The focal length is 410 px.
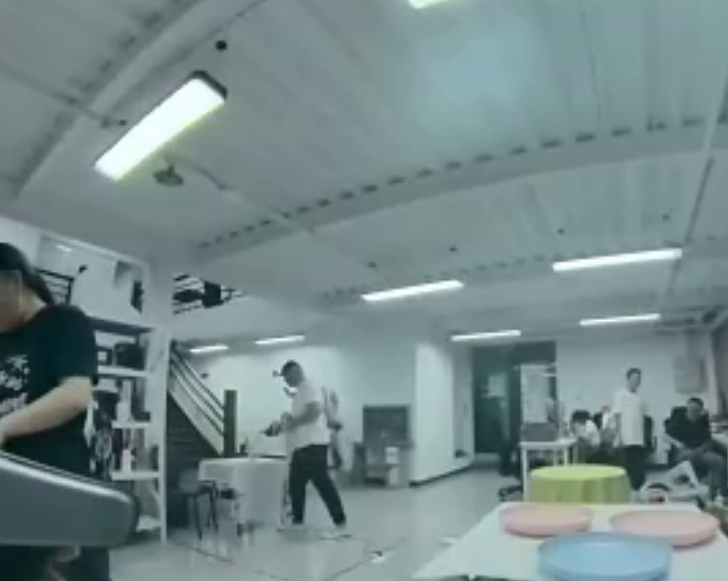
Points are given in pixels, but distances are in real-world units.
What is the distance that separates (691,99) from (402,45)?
173.2 cm

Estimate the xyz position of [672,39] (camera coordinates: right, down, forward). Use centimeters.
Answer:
(147.0, -139.4, 163.8)

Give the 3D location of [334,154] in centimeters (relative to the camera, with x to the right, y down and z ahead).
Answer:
(-23.7, -100.4, 310.7)

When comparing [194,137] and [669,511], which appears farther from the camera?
[194,137]

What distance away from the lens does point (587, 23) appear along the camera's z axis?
1.729 metres

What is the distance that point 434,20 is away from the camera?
6.339 ft

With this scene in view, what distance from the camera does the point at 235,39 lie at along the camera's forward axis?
6.987ft

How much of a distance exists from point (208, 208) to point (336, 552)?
325.3 centimetres

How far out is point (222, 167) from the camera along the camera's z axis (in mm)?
3323

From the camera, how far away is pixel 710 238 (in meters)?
3.482

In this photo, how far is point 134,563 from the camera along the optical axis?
265.1 cm

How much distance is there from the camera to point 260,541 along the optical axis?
3286 mm

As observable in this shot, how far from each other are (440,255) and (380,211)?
5.026ft

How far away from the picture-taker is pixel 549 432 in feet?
14.198

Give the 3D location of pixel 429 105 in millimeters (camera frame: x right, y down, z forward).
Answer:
(368, -1168, 2525)

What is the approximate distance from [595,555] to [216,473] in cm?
395.2

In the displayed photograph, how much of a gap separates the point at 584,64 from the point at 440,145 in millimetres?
1140

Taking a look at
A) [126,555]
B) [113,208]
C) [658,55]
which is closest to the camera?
[658,55]

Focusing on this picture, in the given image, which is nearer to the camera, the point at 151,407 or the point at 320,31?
the point at 320,31

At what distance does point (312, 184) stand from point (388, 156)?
748 millimetres

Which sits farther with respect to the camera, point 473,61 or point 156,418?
point 156,418

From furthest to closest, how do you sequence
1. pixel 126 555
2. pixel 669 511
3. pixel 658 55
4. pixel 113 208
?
pixel 113 208
pixel 126 555
pixel 658 55
pixel 669 511

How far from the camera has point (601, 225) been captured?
3598mm
